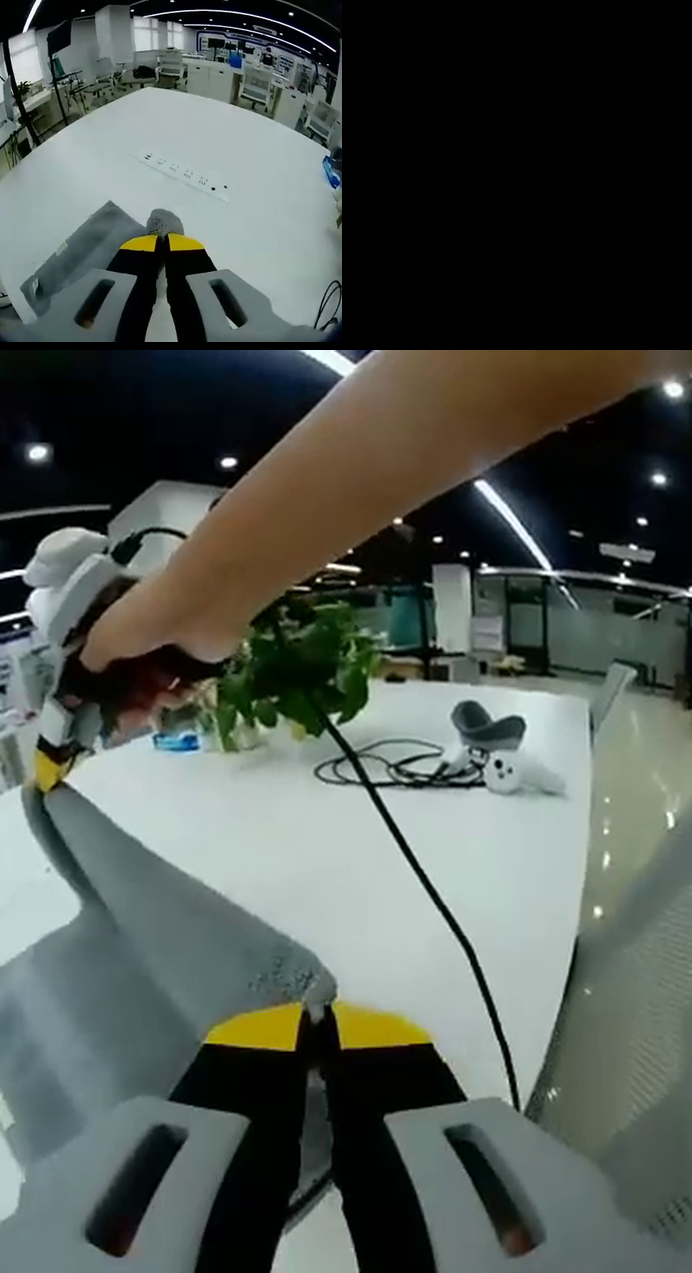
| the towel at <89, 247> compared to the table at <135, 127>, nearer | the towel |
| the table at <135, 127> / the power strip at <186, 175> distance | 28.8 centimetres |
| the power strip at <186, 175> camera distance | 38.9 centimetres |
| Euclidean the surface at <233, 122>–the surface at <188, 206> | 45.3 centimetres |
| measured distance the surface at <30, 179> to the towel at <89, 247> | 36.0 centimetres |
